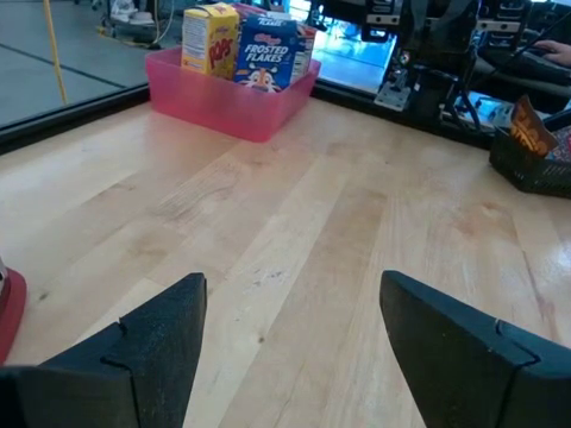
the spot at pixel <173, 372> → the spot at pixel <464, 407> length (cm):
6
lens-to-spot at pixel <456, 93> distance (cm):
65
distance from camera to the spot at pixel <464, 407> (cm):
7
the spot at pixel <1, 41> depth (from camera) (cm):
274
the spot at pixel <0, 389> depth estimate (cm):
3
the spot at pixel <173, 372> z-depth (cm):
8
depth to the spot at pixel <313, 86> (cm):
65
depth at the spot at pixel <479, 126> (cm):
65
